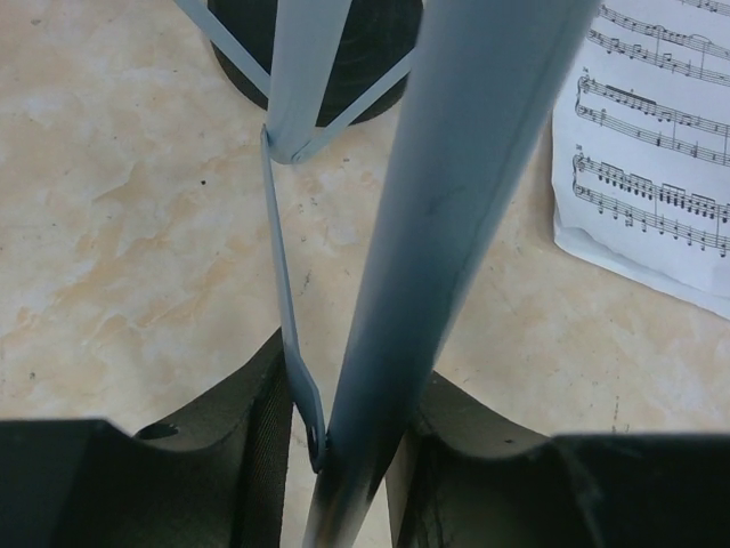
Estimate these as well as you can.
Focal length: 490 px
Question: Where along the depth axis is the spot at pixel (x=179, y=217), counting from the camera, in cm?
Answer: 22.1 cm.

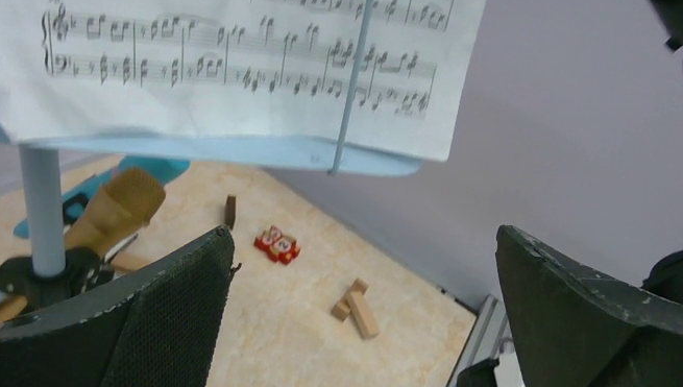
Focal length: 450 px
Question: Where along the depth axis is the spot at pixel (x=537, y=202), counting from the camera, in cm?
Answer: 74.0 cm.

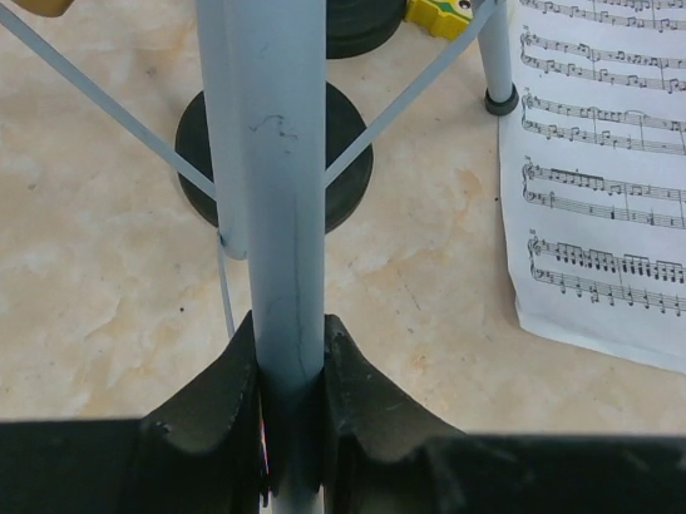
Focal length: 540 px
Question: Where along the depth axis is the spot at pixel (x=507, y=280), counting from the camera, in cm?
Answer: 31.0 cm.

